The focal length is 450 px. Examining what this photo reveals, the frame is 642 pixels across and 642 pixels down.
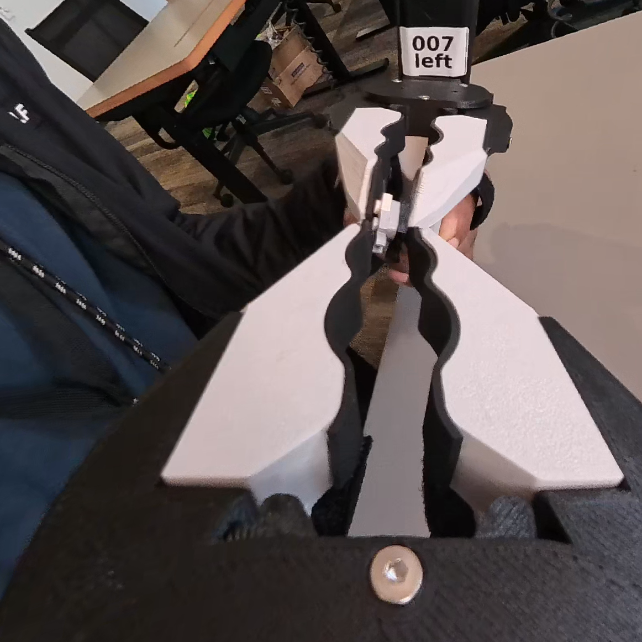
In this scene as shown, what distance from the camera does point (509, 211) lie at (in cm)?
33.3

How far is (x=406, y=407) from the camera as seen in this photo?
0.31 m

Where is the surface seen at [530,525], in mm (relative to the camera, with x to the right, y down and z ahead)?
(29, 27, 58)

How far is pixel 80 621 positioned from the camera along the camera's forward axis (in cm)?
5.9

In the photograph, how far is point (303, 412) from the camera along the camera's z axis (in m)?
0.08

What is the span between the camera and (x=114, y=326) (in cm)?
29.0

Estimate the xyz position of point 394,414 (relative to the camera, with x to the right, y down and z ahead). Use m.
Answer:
(0.055, 0.063, 0.313)

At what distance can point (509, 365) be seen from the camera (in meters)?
0.08

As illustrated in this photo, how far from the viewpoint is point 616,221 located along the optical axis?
0.27 m

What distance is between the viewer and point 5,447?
0.795 ft

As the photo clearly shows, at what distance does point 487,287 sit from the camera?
0.324 ft

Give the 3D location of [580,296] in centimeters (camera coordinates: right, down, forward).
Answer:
(17.2, -1.6, 26.6)
